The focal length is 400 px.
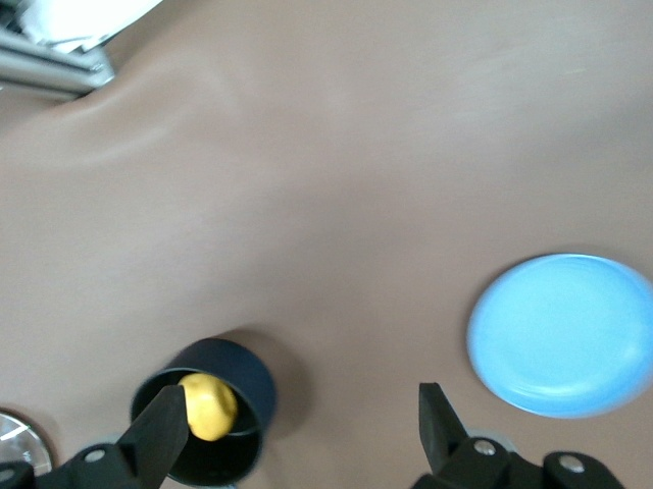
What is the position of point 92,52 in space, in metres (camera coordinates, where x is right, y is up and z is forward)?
(-0.274, 0.225, 0.453)

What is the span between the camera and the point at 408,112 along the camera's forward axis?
17.17 inches

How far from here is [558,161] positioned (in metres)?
0.422

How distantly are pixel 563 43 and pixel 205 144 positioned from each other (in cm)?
40.7

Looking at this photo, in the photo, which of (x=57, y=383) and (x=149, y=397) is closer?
(x=149, y=397)

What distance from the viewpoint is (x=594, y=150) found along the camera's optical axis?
16.27 inches

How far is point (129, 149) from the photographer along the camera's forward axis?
503 millimetres

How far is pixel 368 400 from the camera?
0.536 meters

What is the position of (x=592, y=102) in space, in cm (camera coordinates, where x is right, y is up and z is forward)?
(27.1, 14.8, 40.3)

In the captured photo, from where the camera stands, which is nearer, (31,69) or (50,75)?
(31,69)

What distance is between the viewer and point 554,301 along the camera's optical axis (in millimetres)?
450

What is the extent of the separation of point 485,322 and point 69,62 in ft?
1.820

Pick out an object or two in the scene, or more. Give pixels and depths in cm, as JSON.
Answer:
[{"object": "potato", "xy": [209, 406], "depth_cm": 48.8}, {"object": "pot", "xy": [240, 372], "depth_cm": 49.5}]

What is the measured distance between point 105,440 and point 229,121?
1.645 feet

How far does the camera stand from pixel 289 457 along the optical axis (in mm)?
583

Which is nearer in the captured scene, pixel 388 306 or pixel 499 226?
pixel 499 226

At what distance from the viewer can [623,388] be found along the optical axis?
45.1cm

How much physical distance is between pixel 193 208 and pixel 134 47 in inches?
8.00
